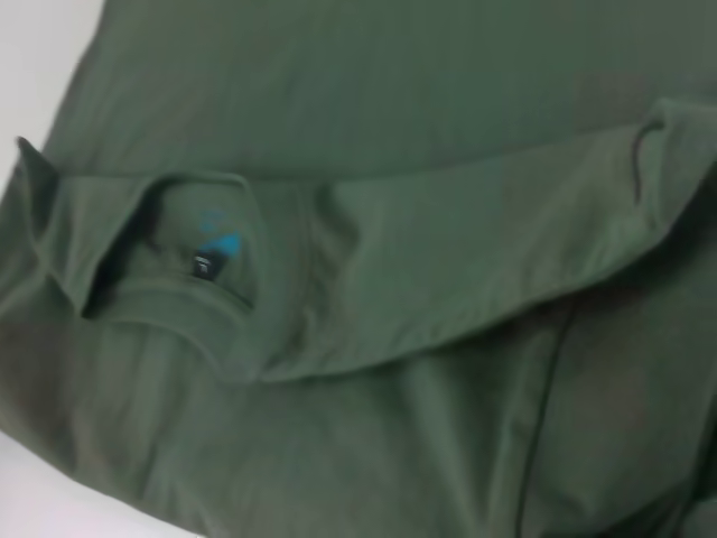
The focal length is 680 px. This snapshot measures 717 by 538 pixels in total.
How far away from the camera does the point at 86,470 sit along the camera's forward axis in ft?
1.162

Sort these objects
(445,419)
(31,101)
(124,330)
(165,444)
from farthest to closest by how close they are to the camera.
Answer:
(31,101) → (124,330) → (165,444) → (445,419)

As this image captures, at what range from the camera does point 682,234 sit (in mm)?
205

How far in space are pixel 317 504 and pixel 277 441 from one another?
37 mm

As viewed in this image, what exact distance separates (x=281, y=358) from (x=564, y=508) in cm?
13.7

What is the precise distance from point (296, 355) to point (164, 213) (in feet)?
0.546

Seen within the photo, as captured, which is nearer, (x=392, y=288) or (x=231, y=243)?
(x=392, y=288)

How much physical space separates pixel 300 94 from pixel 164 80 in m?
0.159

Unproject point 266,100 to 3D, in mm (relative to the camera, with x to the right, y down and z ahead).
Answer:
(-56, -96, 385)

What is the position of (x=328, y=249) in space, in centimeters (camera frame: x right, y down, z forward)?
(-1.6, -0.9, 30.2)

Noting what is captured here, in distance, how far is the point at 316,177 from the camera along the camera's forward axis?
0.329 m

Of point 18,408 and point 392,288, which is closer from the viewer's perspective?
point 392,288

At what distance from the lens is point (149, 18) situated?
53.2cm

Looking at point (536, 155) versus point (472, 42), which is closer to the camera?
point (536, 155)

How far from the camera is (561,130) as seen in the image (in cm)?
24.9

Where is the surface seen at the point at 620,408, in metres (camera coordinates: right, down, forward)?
(0.073, 0.040, 0.196)

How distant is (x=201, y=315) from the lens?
0.344 metres

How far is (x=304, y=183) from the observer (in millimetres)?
334

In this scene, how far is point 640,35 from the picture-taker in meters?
0.244

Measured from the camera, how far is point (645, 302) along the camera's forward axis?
0.204 meters

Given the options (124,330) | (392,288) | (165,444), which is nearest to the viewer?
(392,288)

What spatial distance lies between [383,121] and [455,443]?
157 mm

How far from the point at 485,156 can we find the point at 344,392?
0.351 feet
